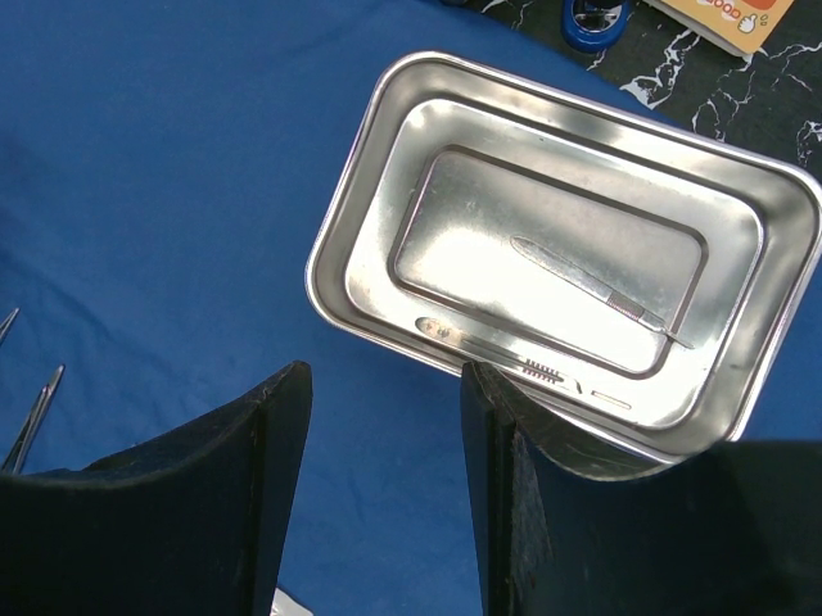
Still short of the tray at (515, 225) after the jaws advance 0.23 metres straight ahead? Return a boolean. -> False
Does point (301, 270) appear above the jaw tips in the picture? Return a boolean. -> True
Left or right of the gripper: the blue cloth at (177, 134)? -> left
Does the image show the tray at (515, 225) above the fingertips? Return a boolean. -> True
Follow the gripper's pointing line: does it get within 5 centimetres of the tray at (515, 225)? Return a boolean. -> False
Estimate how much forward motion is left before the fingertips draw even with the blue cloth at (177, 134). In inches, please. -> 9.0
